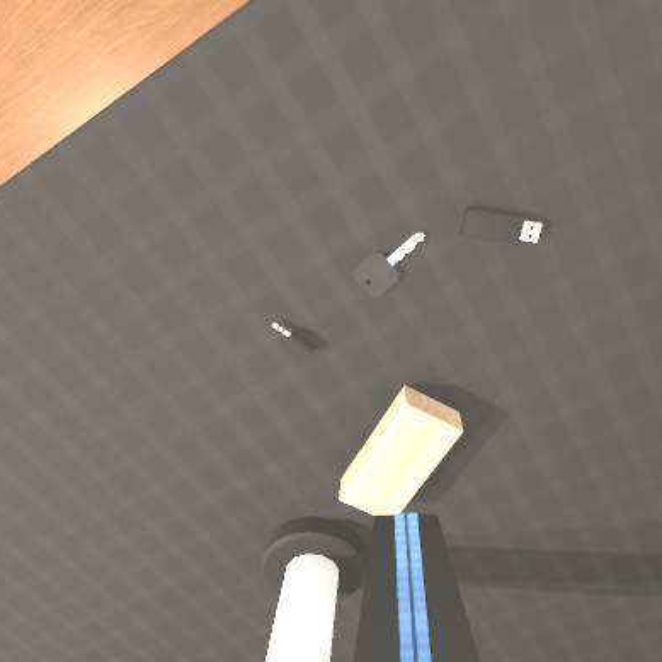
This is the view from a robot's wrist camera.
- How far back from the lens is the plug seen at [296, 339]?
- 13.2 inches
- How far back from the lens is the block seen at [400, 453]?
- 13.6 inches
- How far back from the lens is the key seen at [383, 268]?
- 12.3 inches
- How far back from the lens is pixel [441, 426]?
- 13.0 inches
